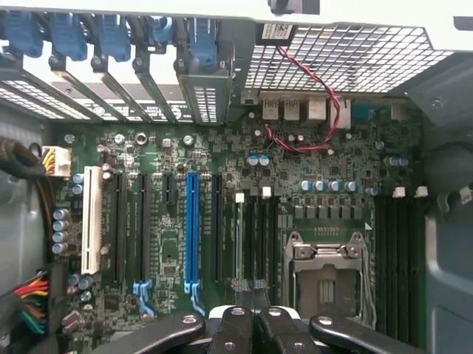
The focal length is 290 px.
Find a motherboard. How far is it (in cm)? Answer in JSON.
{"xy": [202, 209], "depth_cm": 25.0}
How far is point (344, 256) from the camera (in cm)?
25.3
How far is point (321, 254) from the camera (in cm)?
24.8
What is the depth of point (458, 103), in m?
0.185
